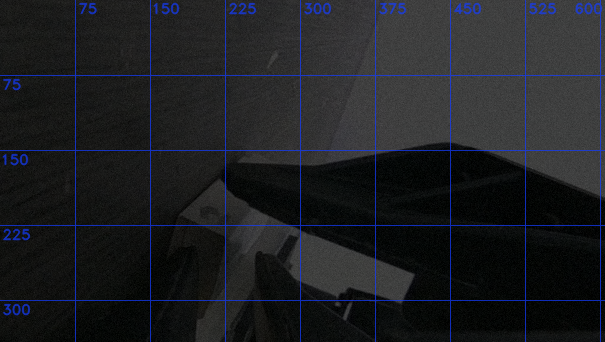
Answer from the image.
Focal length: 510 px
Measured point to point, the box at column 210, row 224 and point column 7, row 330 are 7.4 centimetres apart.
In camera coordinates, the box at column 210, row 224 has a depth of 14.3 centimetres.
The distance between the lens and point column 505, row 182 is 14.4 centimetres.
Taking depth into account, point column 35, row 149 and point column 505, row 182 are 11.9 centimetres apart.
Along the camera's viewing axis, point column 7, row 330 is 7.2 centimetres out.
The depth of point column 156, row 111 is 10.0 centimetres.
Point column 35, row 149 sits 6.4 centimetres from the camera.
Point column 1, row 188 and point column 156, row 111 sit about 4.3 centimetres from each other.
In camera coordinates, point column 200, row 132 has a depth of 13.2 centimetres.
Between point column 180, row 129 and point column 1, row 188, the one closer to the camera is point column 1, row 188.
